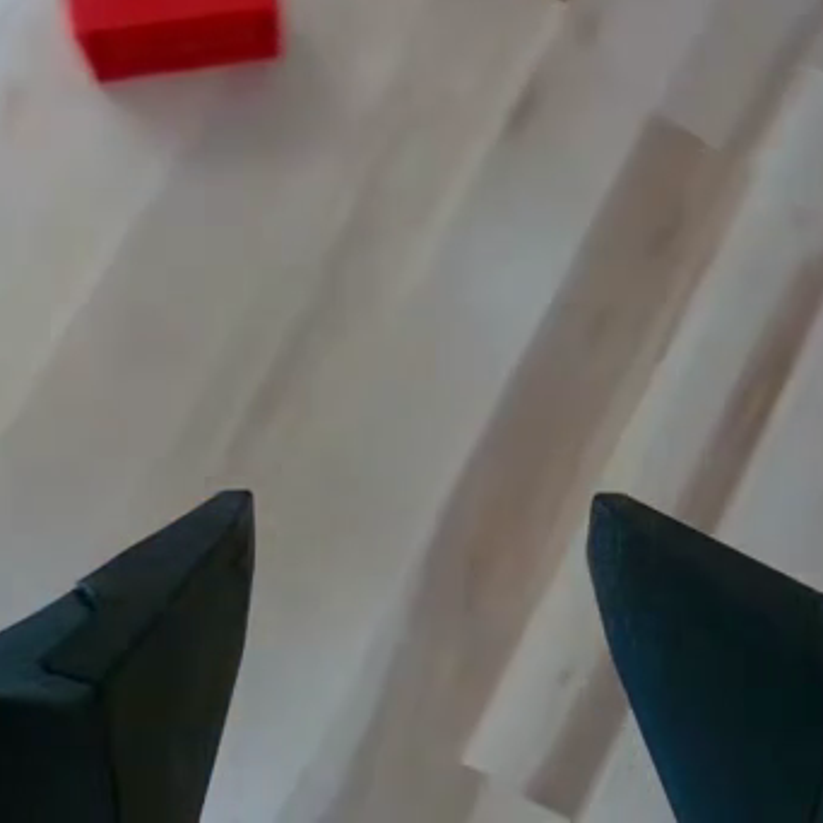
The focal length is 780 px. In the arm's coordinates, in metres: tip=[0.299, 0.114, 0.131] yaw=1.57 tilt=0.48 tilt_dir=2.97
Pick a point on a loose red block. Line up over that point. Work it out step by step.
Loose red block: at (174, 15)
Going straight down, the gripper lands at: (359, 512)
Error right in the picture ≈ -0.057 m
Error up in the picture ≈ 0.147 m
Picture right, in the arm's axes = (cos(yaw), sin(yaw)) = (cos(1.57), sin(1.57)) = (0.001, 1.000)
Picture up, in the arm's axes = (-sin(yaw), cos(yaw)) = (-1.000, 0.001)
Move = error right × picture right + error up × picture up = -0.057 × (0.001, 1.000) + 0.147 × (-1.000, 0.001) = (-0.147, -0.057) m
Goal = tip + move = (0.299, 0.114) + (-0.147, -0.057) = (0.152, 0.057) m
Distance to move = √((-0.147)² + (-0.057)²) = 0.158 m
Already lined up (within 0.02 m)? 0.158 ≥ 0.02, so no
